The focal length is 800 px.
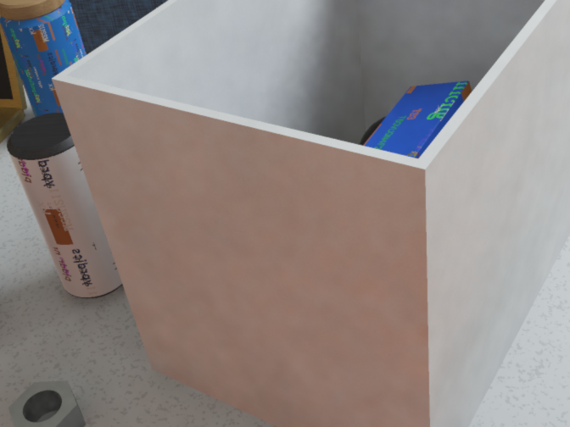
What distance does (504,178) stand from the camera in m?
0.393

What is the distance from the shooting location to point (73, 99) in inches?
15.52

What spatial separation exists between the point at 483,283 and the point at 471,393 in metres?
0.077

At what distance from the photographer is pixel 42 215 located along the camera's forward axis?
0.541m

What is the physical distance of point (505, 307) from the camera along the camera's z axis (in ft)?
1.530

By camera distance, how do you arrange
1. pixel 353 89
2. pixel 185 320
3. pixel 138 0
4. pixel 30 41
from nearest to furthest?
1. pixel 185 320
2. pixel 353 89
3. pixel 30 41
4. pixel 138 0

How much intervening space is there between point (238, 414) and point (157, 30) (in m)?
0.236

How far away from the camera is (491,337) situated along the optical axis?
457mm

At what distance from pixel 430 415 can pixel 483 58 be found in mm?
309

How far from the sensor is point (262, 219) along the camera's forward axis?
0.369 meters

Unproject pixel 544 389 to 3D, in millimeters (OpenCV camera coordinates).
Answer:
(155, 105, 480)

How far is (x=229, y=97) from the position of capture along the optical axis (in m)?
0.517

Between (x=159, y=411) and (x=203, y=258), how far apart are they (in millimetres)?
138

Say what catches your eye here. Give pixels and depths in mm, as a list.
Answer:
- can (64, 205): 533 mm

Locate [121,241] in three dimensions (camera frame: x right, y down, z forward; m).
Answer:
(-0.093, 0.016, 0.452)

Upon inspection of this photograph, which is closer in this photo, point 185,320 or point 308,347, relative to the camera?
point 308,347

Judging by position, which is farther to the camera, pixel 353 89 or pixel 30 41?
pixel 30 41

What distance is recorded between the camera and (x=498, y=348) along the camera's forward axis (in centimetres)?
47.9
